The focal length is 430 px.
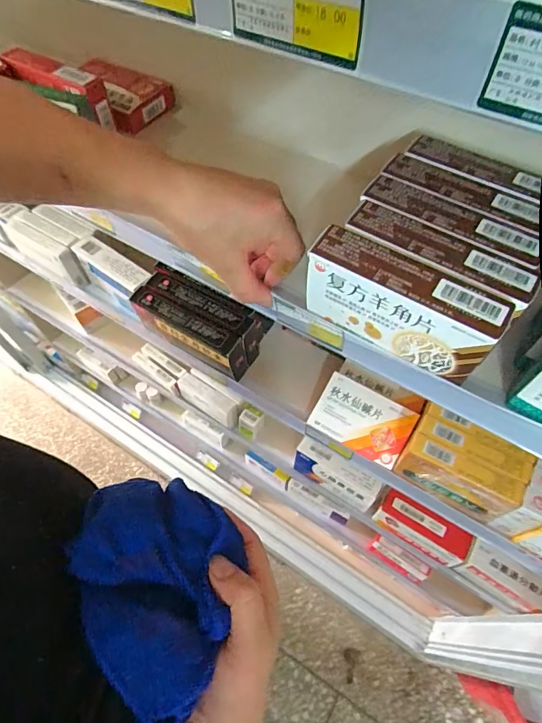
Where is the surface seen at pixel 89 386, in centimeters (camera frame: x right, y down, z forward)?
(-55.3, 7.7, 129.7)

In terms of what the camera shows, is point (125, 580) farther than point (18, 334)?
No

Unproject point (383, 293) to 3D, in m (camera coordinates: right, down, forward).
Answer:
(0.077, -0.046, 0.290)

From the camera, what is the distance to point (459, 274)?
289 millimetres

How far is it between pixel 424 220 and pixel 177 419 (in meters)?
0.813

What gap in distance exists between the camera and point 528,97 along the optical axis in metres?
0.171

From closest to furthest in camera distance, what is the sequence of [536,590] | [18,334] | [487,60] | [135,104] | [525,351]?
[487,60], [525,351], [135,104], [536,590], [18,334]

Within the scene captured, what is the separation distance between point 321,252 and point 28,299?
0.876 meters

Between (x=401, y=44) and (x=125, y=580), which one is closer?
(x=401, y=44)

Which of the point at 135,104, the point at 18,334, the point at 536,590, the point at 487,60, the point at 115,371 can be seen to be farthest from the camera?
the point at 18,334

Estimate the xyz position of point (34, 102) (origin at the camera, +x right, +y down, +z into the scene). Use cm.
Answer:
(-14.6, -16.0, 26.2)

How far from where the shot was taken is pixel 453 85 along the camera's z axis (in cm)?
18.1

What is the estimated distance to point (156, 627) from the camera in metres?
0.259

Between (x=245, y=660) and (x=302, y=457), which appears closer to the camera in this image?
(x=245, y=660)

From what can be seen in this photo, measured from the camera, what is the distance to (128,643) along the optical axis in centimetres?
25.5

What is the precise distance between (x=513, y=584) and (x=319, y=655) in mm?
652

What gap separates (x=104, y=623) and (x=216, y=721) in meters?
0.091

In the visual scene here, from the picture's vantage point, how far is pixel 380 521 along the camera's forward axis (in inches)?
26.48

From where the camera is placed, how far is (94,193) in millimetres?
292

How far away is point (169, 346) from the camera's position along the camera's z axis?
1.986 ft

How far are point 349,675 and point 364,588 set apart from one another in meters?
0.200

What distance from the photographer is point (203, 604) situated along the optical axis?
0.869 ft

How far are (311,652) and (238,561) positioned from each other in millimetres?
967
